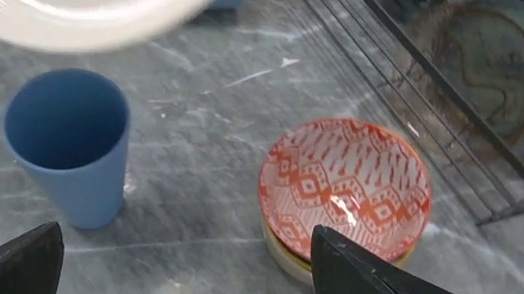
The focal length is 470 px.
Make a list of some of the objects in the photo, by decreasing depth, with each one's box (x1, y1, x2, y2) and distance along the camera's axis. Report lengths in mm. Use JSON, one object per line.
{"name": "blue plastic cup", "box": [4, 69, 130, 230], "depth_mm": 379}
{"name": "red patterned bowl", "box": [258, 118, 431, 262], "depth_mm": 371}

